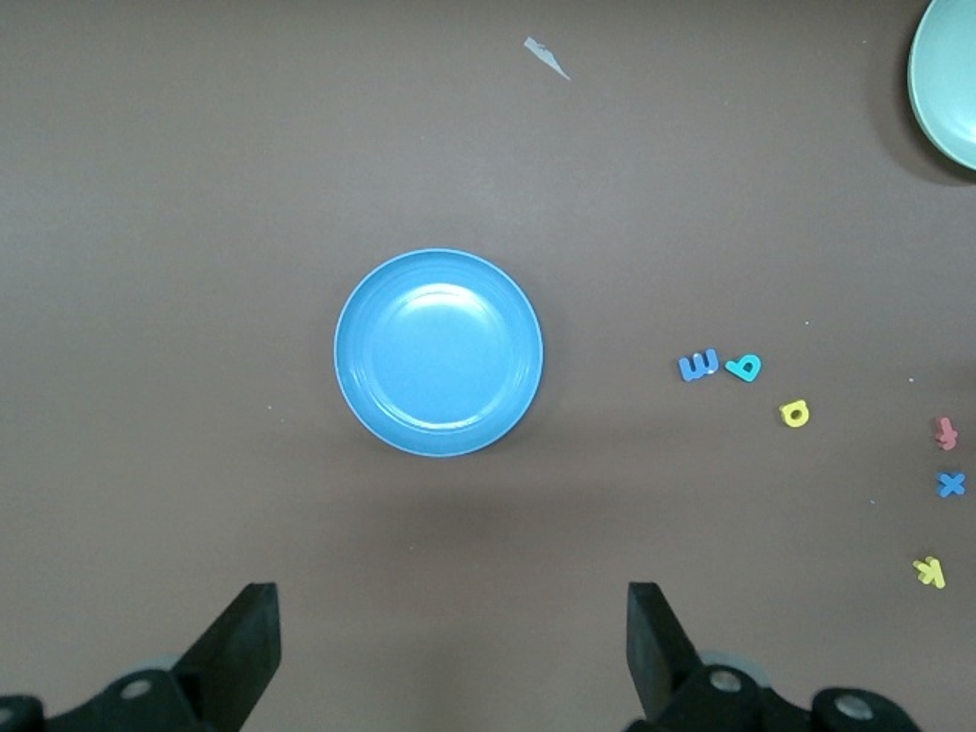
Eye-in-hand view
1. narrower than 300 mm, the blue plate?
yes
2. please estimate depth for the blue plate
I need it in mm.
573 mm
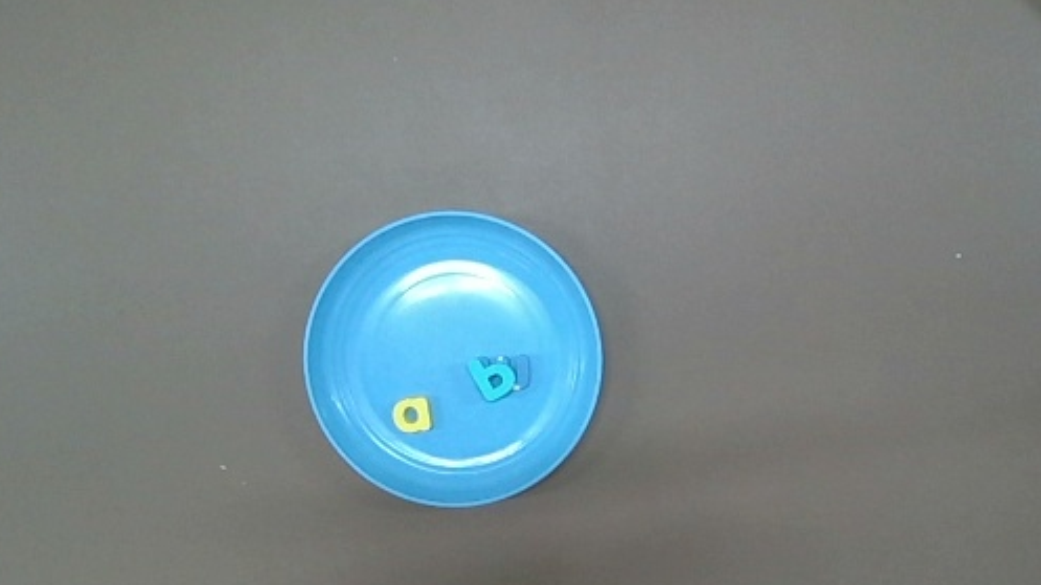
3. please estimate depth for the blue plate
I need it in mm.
550 mm
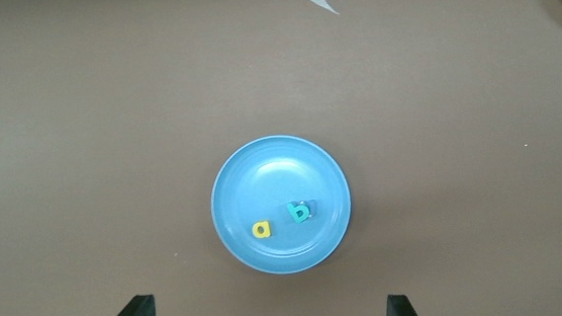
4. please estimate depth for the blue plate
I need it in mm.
569 mm
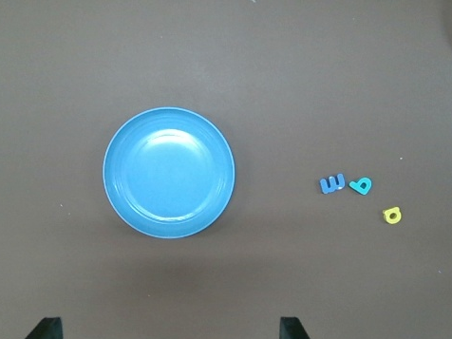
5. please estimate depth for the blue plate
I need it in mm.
566 mm
